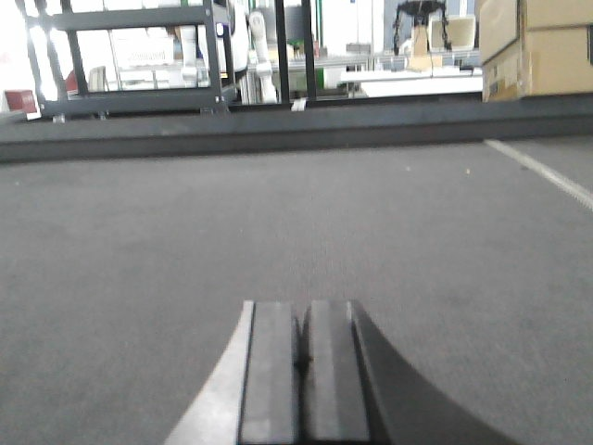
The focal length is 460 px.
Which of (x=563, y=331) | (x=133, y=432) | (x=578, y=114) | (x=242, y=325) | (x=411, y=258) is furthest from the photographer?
(x=578, y=114)

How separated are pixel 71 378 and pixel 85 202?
435 millimetres

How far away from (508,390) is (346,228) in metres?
0.287

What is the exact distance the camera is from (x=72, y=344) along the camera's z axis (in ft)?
1.204

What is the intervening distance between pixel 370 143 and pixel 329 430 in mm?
882

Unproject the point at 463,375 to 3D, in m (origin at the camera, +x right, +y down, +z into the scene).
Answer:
(0.112, 0.113, 0.309)

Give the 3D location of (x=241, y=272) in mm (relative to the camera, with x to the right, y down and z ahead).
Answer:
(-56, 68, 466)

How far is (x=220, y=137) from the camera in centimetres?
94.0

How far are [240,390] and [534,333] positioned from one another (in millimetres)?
329

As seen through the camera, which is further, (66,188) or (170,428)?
(66,188)

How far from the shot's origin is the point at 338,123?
0.916 m

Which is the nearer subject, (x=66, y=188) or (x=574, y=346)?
(x=574, y=346)

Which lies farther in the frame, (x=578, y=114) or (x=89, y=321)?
(x=578, y=114)

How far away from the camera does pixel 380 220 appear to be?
22.60 inches

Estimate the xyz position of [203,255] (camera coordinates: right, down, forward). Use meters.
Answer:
(-0.103, 0.055, 0.509)

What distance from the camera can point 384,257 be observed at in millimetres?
477

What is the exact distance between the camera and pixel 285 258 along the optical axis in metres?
0.489

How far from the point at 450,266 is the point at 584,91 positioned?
0.619 m

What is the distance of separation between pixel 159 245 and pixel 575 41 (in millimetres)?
811

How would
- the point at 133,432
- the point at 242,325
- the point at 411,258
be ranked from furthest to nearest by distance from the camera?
the point at 411,258, the point at 133,432, the point at 242,325

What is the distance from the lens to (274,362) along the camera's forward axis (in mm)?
91

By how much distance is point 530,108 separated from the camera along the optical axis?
2.932 feet

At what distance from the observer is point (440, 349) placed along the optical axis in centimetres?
33.6
